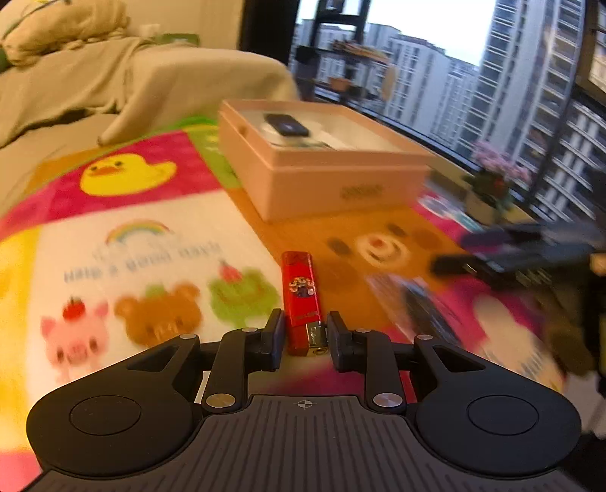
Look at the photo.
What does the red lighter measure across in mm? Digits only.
19
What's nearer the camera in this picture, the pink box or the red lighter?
red lighter
